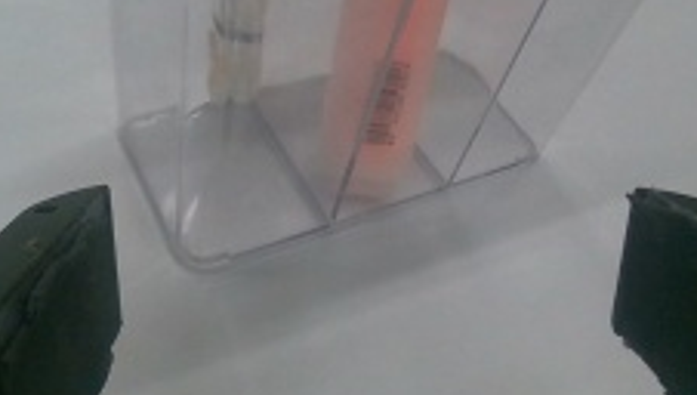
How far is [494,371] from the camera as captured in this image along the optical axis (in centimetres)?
17.0

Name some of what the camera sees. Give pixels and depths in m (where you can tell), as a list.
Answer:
- clear plastic organizer (346,44)
- orange marker (399,32): 0.136 m

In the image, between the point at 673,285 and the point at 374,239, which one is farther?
the point at 374,239

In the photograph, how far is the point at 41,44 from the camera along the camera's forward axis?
21.0 centimetres

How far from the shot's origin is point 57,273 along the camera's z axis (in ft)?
0.241

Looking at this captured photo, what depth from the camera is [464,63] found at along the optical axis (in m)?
0.157

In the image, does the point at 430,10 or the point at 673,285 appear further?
the point at 430,10

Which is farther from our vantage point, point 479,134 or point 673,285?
point 479,134

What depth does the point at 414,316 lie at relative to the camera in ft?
0.573

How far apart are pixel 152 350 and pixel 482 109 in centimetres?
10.3

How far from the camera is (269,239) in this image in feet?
0.578

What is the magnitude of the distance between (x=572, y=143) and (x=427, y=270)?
0.083 meters

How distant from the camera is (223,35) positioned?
11.5 centimetres

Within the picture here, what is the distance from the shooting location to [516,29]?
6.19 inches

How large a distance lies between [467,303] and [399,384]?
0.106ft

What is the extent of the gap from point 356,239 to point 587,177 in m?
0.087

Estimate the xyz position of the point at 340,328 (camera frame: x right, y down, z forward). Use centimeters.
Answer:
(-0.2, 3.3, 16.7)

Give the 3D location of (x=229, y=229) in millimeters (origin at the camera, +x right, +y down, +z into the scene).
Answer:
(-30, 8, 164)
